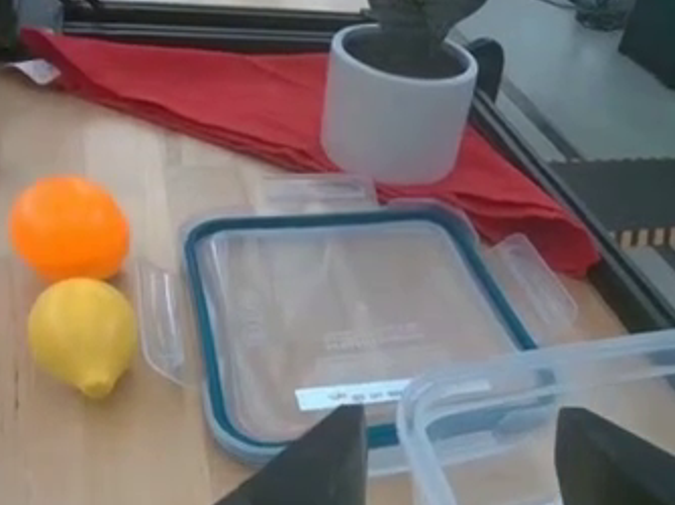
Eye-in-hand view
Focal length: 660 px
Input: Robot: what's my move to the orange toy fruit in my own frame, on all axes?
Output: left: 16.4 centimetres, up: 0.3 centimetres and forward: 21.3 centimetres
